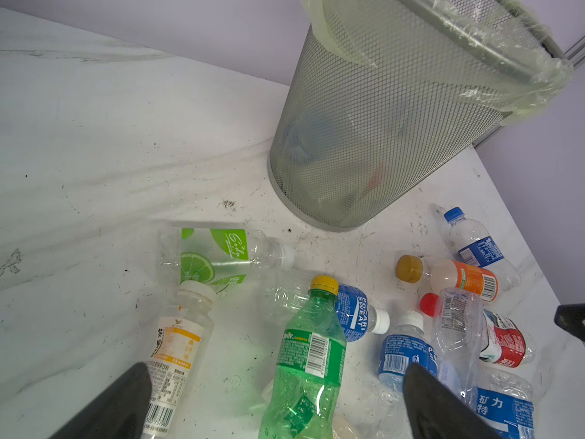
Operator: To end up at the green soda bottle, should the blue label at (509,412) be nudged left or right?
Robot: left
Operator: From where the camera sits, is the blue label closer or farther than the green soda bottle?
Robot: farther
